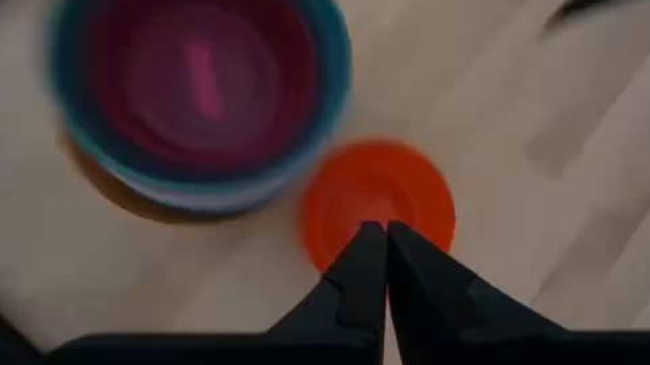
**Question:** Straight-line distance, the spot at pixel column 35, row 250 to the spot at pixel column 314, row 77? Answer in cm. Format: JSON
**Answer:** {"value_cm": 26.6}

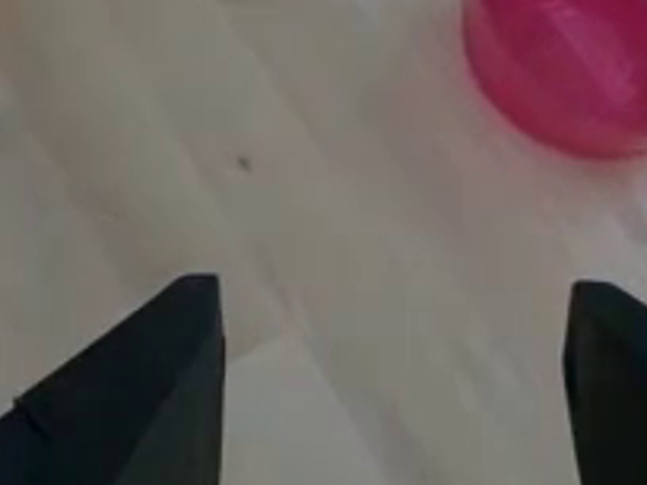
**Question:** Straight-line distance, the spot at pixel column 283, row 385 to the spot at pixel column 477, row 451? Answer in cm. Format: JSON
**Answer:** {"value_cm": 6.9}

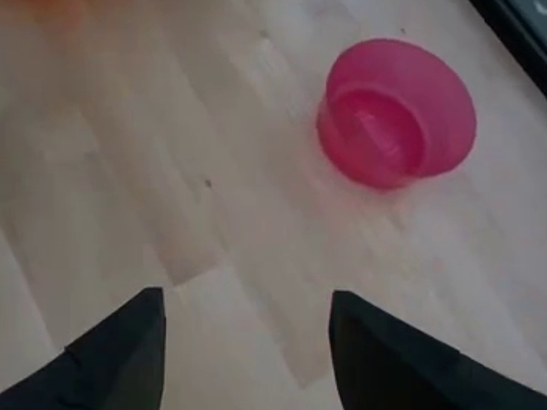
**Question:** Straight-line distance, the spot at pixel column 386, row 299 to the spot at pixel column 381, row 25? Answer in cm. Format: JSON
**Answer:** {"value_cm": 25.6}

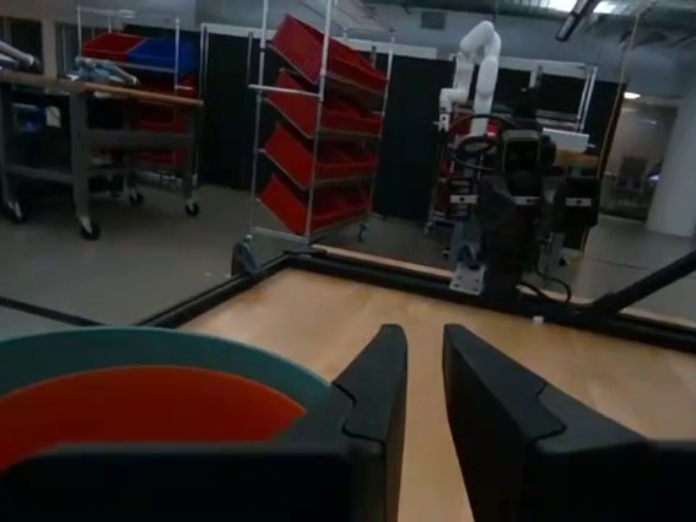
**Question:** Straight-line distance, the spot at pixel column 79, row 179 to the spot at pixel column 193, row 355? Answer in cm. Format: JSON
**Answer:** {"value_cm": 369.4}

